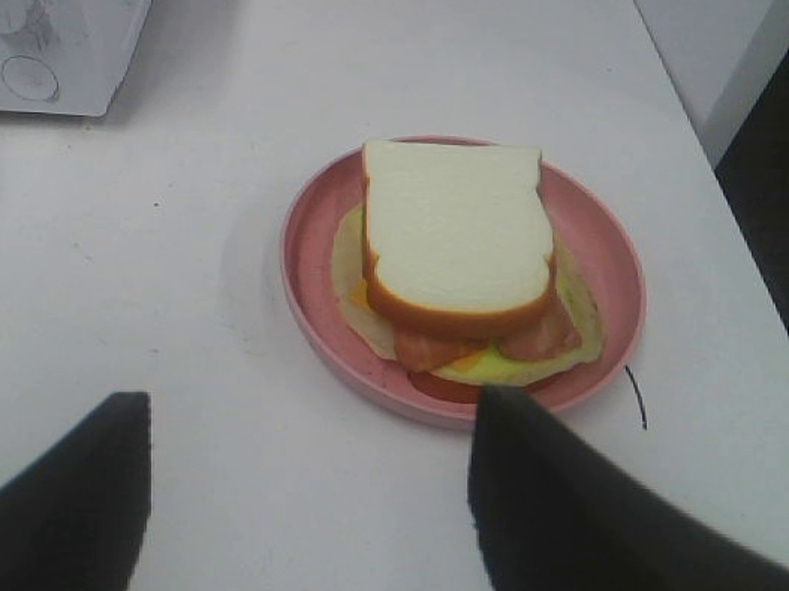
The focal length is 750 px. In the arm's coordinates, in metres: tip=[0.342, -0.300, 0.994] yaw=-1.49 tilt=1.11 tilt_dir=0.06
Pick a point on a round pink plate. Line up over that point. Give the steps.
Round pink plate: at (318, 240)
Spot straight below the gripper: below the image
Error right in the image ≈ 0.020 m
Error up in the image ≈ 0.250 m
Image right, in the arm's axes = (cos(yaw), sin(yaw)) = (cos(-1.49), sin(-1.49)) = (0.081, -0.997)
Image up, in the arm's axes = (-sin(yaw), cos(yaw)) = (0.997, 0.081)
Move = error right × image right + error up × image up = 0.020 × (0.081, -0.997) + 0.250 × (0.997, 0.081) = (0.251, 0.000) m
Target = tip + move = (0.342, -0.300) + (0.251, 0.000) = (0.593, -0.300) m
Length of the move = √(0.251² + 0.000²) = 0.251 m
Lined up to begin with (within 0.02 m)? 0.251 ≥ 0.02, so no
